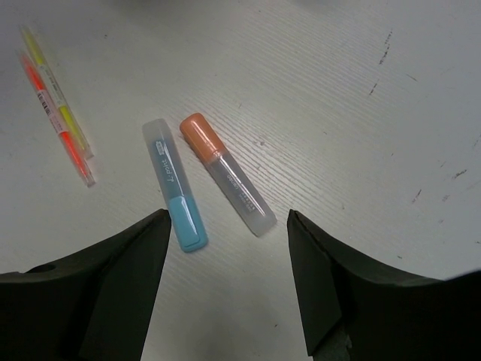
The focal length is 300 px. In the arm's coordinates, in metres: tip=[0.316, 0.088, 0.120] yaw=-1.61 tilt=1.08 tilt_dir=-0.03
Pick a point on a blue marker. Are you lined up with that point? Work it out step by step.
Blue marker: pixel (189, 229)
Going straight down, the gripper lands at: (236, 227)
Offset right in the image ≈ -0.038 m
Offset up in the image ≈ -0.002 m
Image right, in the arm's axes = (cos(yaw), sin(yaw)) = (cos(-1.61), sin(-1.61)) = (-0.039, -0.999)
Image up, in the arm's axes = (-sin(yaw), cos(yaw)) = (0.999, -0.039)
Move = offset right · image right + offset up · image up = -0.038 · (-0.039, -0.999) + (-0.002) · (0.999, -0.039) = (-0.001, 0.038) m
Target = tip + move = (0.316, 0.088) + (-0.001, 0.038) = (0.315, 0.126) m
Distance to move = √((-0.001)² + 0.038²) = 0.038 m
Lined up (within 0.02 m)? 0.038 ≥ 0.02, so no
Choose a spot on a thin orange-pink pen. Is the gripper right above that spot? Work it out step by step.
Thin orange-pink pen: pixel (58, 124)
Going straight down, the gripper lands at: (236, 227)
Offset right in the image ≈ -0.167 m
Offset up in the image ≈ 0.094 m
Image right, in the arm's axes = (cos(yaw), sin(yaw)) = (cos(-1.61), sin(-1.61)) = (-0.039, -0.999)
Image up, in the arm's axes = (-sin(yaw), cos(yaw)) = (0.999, -0.039)
Move = offset right · image right + offset up · image up = -0.167 · (-0.039, -0.999) + 0.094 · (0.999, -0.039) = (0.100, 0.163) m
Target = tip + move = (0.316, 0.088) + (0.100, 0.163) = (0.416, 0.251) m
Distance to move = √(0.100² + 0.163²) = 0.191 m
Lined up (within 0.02 m)? 0.191 ≥ 0.02, so no
